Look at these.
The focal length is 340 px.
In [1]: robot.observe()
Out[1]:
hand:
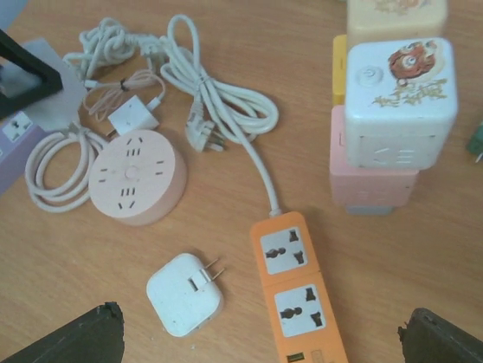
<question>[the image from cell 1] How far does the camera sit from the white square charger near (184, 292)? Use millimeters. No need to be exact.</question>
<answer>around 304 millimeters</answer>
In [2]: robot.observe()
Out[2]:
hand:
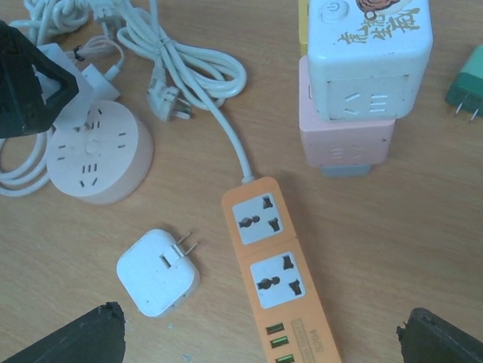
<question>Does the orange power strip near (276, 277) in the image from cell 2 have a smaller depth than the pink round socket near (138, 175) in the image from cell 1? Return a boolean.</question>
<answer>true</answer>
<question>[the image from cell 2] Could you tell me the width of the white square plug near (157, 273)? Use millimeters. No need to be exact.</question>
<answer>around 71 millimeters</answer>
